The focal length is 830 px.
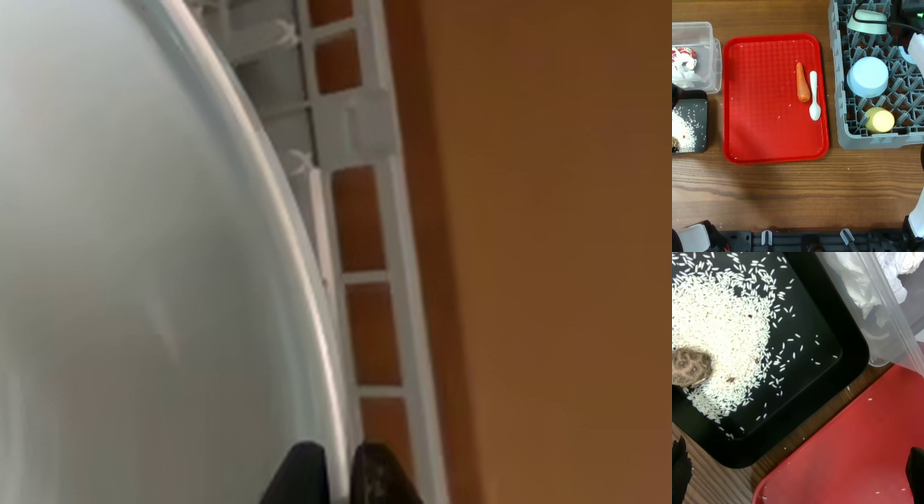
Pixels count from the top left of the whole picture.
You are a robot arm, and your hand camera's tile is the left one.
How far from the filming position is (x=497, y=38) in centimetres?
51.5

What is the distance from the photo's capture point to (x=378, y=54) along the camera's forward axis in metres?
0.36

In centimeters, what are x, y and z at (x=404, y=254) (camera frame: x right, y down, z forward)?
(3.1, 0.1, 36.8)

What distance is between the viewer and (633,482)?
487mm

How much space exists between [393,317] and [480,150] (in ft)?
0.62

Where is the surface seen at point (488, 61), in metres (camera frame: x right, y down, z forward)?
(0.098, -0.122, 0.519)

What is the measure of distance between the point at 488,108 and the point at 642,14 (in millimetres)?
107

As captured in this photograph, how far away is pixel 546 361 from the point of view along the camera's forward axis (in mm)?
508

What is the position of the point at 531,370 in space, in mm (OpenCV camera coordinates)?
(120, 72, 512)

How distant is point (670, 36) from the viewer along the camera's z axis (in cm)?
46.2

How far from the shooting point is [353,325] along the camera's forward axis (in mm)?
381

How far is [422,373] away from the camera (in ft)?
1.22

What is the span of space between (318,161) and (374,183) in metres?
0.03

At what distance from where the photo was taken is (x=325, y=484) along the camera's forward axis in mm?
88

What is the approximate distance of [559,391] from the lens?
0.51 m
